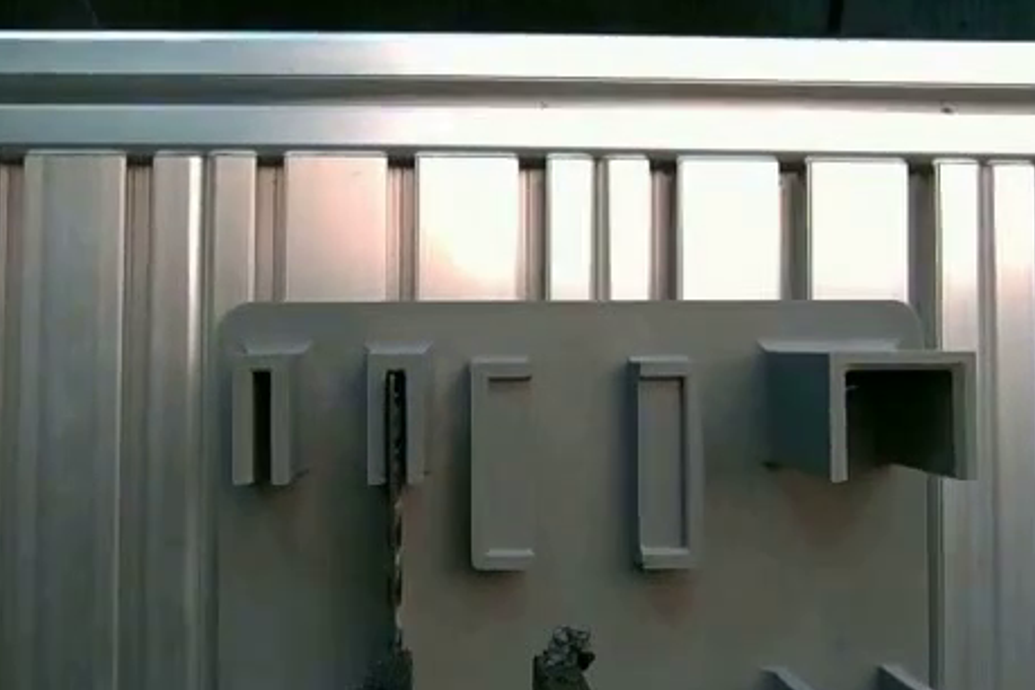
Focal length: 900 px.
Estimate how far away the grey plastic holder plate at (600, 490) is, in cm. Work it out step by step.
Physical span ≈ 21.0 cm
Edges: (217, 571), (927, 571)
Span in pixels = 927 - 217 = 710 px
Distance = focal length · physical span / span in pixels = 900 · 21.0 / 710 = 26.6 cm
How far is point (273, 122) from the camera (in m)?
0.27
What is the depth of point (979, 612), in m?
0.27
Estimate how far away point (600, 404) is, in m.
0.26
